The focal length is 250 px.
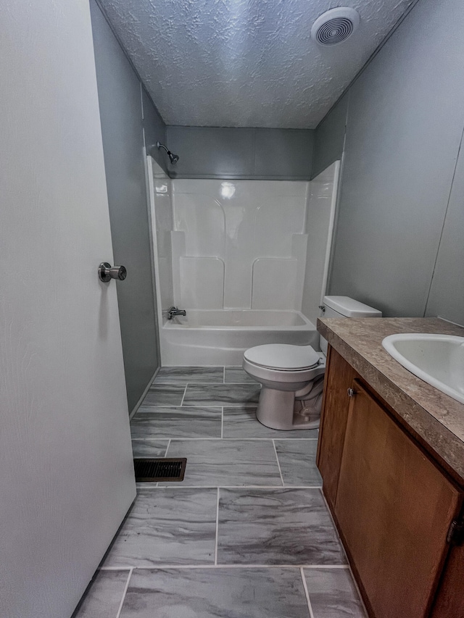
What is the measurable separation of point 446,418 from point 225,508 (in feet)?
3.50

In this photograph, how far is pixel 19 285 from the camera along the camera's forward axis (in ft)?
1.70

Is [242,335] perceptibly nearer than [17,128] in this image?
No

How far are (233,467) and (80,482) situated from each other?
2.71 feet

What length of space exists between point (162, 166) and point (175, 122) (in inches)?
19.3

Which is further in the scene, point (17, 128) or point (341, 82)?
point (341, 82)

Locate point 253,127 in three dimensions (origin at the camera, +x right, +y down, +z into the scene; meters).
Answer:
(0.21, -1.81, 2.46)

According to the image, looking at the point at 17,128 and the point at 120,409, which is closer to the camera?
the point at 17,128

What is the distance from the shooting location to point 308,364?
5.10ft

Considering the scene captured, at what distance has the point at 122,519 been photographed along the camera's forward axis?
3.38ft

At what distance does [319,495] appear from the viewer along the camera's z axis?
3.92 ft

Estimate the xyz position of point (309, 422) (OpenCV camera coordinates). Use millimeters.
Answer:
(527, 769, 1661)

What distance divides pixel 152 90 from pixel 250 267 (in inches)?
69.3

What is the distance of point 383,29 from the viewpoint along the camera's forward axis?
1299 mm

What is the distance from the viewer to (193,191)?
2.66 m

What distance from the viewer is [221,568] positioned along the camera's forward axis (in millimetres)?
917

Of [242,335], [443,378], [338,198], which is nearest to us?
[443,378]

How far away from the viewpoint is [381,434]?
26.5 inches

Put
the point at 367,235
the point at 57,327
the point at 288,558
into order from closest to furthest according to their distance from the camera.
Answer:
1. the point at 57,327
2. the point at 288,558
3. the point at 367,235

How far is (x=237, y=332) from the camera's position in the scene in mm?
2346

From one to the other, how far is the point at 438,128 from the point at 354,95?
99 cm

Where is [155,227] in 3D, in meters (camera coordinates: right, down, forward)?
(-0.65, -0.69, 2.09)

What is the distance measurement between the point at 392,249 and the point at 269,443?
1.32 metres
